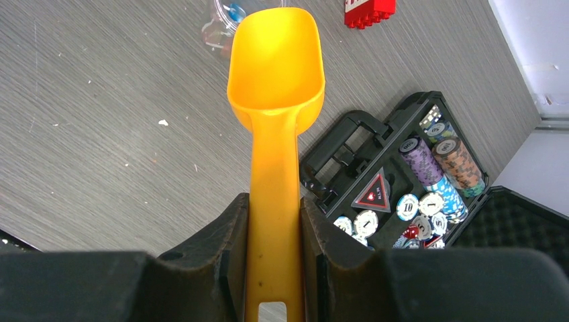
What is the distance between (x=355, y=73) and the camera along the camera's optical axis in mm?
419

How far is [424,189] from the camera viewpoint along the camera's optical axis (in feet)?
1.415

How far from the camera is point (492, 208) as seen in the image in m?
0.483

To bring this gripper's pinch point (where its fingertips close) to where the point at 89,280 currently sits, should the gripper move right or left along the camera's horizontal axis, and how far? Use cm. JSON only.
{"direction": "left", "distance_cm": 1.8}

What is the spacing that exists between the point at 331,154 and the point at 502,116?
0.399 meters

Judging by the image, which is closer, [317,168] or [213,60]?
[213,60]

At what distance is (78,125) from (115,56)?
85 millimetres

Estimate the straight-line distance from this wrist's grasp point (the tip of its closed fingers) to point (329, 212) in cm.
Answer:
24.4

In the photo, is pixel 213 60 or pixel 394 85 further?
pixel 394 85

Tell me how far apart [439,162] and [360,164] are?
118mm

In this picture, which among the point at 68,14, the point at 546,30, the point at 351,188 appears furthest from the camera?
the point at 546,30

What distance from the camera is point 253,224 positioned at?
11.7 cm

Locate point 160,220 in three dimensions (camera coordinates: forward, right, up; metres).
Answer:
(0.355, -0.148, -0.068)

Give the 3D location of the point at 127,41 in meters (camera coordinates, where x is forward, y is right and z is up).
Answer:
(0.311, -0.166, 0.133)

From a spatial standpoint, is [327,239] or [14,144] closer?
[327,239]

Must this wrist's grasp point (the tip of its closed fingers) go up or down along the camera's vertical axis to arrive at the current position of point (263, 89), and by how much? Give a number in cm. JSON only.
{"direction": "up", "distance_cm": 6.3}

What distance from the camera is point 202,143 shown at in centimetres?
35.8

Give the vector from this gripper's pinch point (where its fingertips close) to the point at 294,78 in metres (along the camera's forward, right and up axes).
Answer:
(0.025, 0.011, 0.070)

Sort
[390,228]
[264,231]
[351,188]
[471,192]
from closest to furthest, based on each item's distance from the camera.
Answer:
[264,231]
[351,188]
[390,228]
[471,192]

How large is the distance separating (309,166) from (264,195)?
0.278 m

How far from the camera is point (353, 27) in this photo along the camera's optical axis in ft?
1.331

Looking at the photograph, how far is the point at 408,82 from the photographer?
0.457 m

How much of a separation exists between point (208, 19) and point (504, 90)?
0.548 m

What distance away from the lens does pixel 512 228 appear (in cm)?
45.7

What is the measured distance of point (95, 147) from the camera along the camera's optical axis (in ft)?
1.040

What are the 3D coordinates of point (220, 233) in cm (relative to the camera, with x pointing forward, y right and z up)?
(9.0, -1.9, -2.1)

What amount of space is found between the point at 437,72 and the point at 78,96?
509 millimetres
